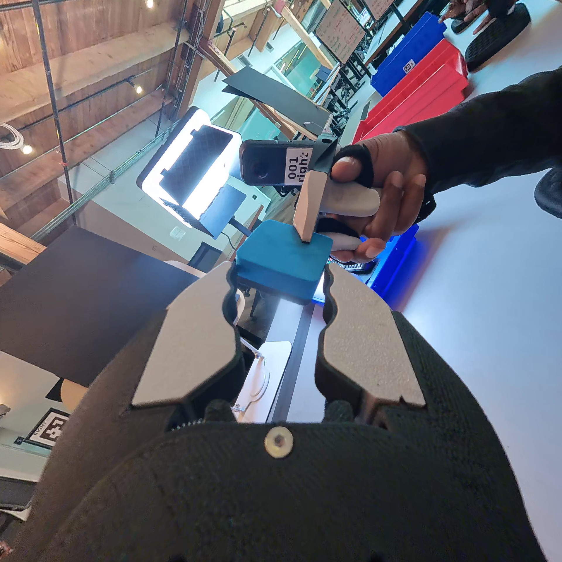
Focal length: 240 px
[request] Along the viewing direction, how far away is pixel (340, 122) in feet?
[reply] The scene depth at pixel (340, 122) is 15.8 ft.
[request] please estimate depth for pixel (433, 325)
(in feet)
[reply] Looking through the camera, pixel (433, 325) is about 1.1 ft away.
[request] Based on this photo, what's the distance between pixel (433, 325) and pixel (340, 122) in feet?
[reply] A string stretched from pixel (433, 325) to pixel (340, 122) would measure 18.5 ft.
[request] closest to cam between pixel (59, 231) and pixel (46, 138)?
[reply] Out of pixel (59, 231) and pixel (46, 138), closest to the camera is pixel (46, 138).
